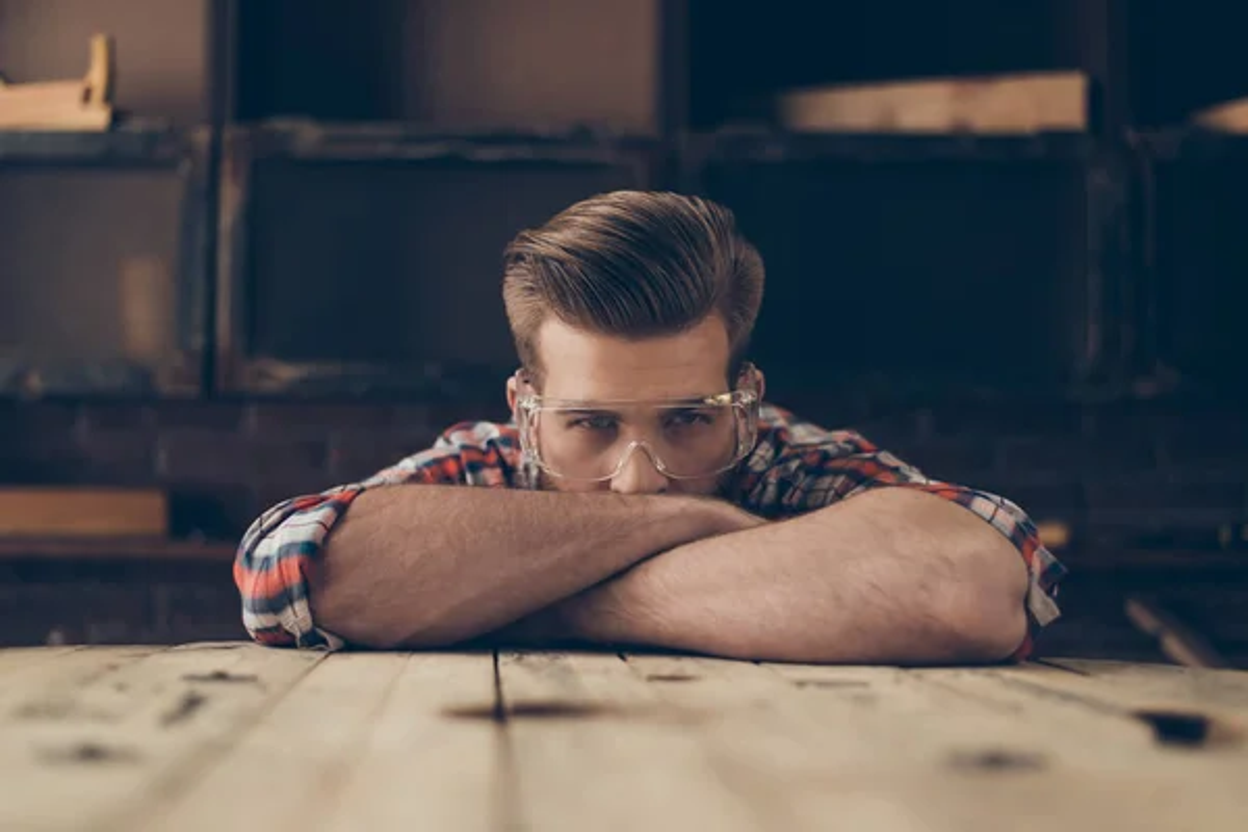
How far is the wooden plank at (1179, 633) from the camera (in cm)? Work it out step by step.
Opposite edges: (1127, 597), (1223, 668)
Actual size ≈ 26.0 cm
Apparent size = √((1223 - 1127)² + (668 - 597)²) = 119 px
Focal length ≈ 1240 px
Depth = focal length × actual size / apparent size = 1240 × 26.0 / 119 = 270.9 cm
